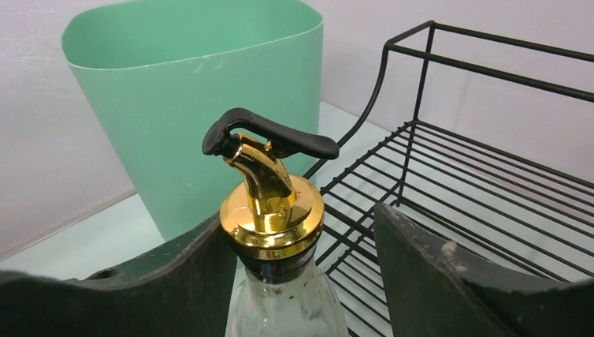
farther from camera (the spot at (217, 134) vs the spot at (551, 58)) = the spot at (551, 58)
farther from camera (the spot at (160, 334) vs the spot at (502, 65)) = the spot at (502, 65)
lens-to-spot at (333, 226) distance = 45 cm
the spot at (300, 26)-the spot at (477, 17) closer to camera = the spot at (300, 26)
Euclidean distance the spot at (217, 134) to the spot at (551, 58) = 44 cm
Euclidean distance the spot at (477, 17) to the spot at (502, 65) = 7 cm
